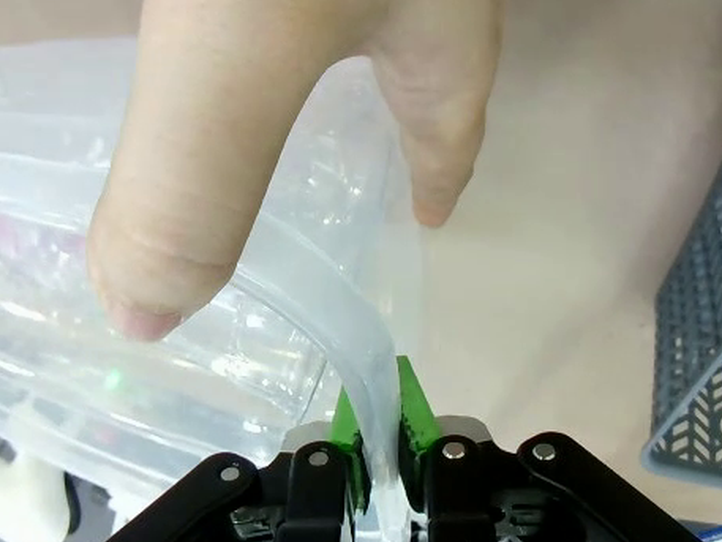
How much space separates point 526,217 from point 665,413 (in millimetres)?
150

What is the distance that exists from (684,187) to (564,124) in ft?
0.281

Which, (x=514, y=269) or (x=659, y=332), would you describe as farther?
(x=514, y=269)

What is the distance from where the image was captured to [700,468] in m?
0.294

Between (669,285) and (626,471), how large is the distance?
10.43 inches

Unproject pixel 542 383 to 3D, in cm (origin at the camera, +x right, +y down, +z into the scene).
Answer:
(15.2, 9.4, 45.6)

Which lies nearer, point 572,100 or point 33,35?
point 572,100

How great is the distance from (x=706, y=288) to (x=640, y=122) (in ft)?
0.328

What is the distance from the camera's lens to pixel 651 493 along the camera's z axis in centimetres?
52.5

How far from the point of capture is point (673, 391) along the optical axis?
0.922 ft

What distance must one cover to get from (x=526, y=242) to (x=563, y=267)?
32mm

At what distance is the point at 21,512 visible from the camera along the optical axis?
661 millimetres

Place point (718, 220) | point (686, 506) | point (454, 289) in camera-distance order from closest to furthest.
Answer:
point (718, 220) → point (454, 289) → point (686, 506)

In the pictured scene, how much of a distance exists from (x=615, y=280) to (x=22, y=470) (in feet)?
2.623

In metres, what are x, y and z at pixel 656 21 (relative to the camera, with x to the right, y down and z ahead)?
(0.152, -0.128, 0.247)

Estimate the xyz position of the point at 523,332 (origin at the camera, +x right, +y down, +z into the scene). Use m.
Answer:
(0.125, 0.047, 0.425)

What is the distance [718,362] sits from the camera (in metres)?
0.235

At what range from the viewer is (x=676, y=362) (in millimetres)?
292

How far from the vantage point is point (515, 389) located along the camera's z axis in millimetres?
474

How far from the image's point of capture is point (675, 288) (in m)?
0.328

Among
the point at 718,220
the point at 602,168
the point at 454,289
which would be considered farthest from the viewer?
the point at 454,289

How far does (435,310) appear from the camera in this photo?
1.431 ft
